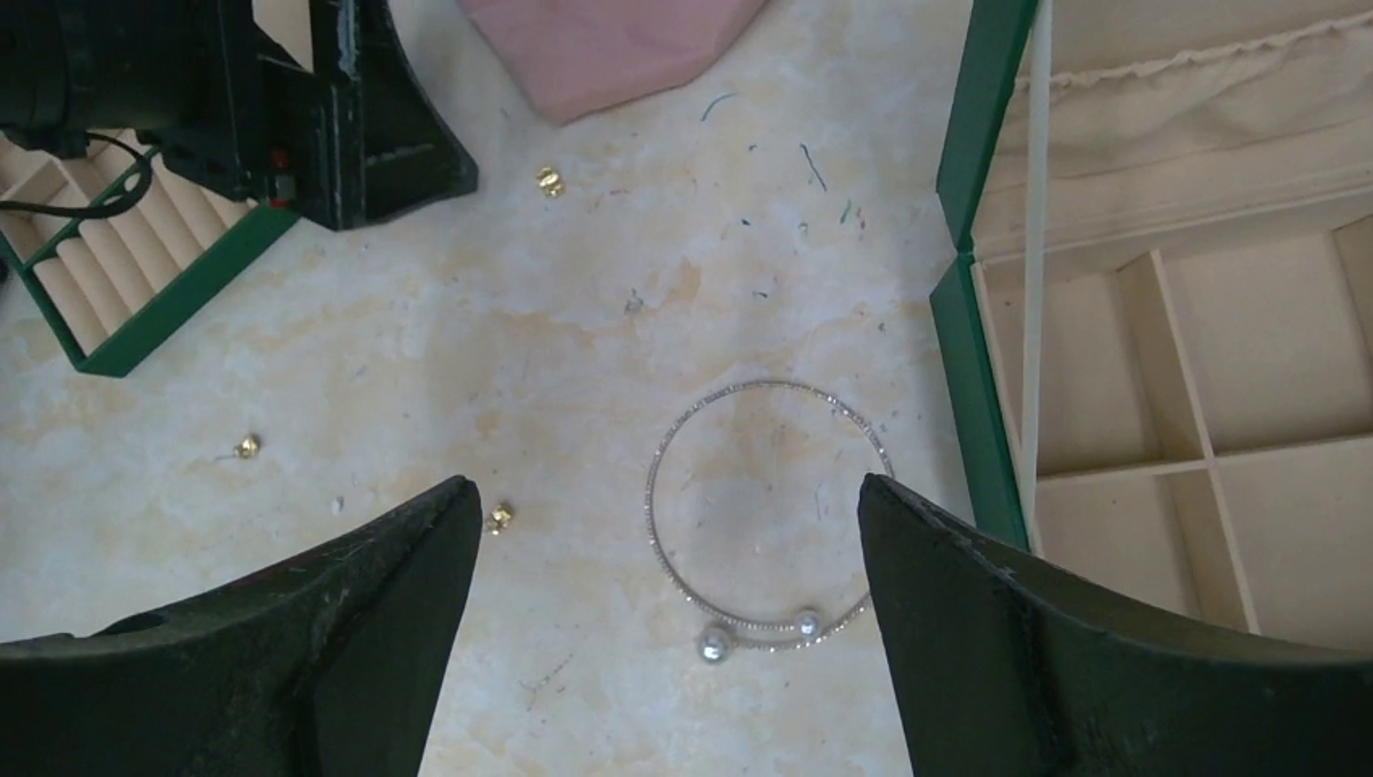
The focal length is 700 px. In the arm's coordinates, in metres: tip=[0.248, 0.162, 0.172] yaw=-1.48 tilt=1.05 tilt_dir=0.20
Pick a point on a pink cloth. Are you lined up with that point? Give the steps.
Pink cloth: pixel (593, 52)
Where the gripper would land if lowered straight down: (743, 501)
Error right in the picture ≈ -0.063 m
Error up in the picture ≈ 0.204 m
Picture right, in the arm's axes = (cos(yaw), sin(yaw)) = (cos(-1.48), sin(-1.48)) = (0.091, -0.996)
Picture up, in the arm's axes = (-sin(yaw), cos(yaw)) = (0.996, 0.091)
Move = error right · picture right + error up · picture up = -0.063 · (0.091, -0.996) + 0.204 · (0.996, 0.091) = (0.197, 0.081) m
Goal = tip + move = (0.248, 0.162) + (0.197, 0.081) = (0.445, 0.243) m
Length of the move = √(0.197² + 0.081²) = 0.213 m
Lined up (within 0.02 m)? 0.213 ≥ 0.02, so no
